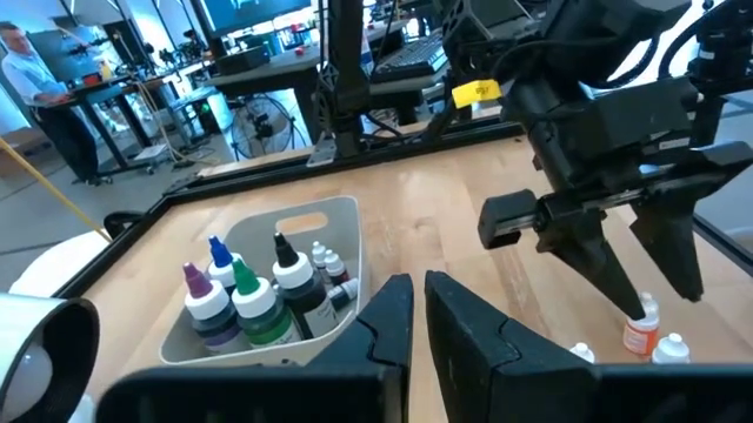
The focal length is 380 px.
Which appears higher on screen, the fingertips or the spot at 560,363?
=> the fingertips
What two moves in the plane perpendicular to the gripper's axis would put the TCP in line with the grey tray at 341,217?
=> left: 5.1 centimetres, then down: 8.5 centimetres
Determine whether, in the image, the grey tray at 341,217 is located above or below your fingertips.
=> above
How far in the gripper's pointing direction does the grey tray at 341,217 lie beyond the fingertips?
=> approx. 28.6 centimetres
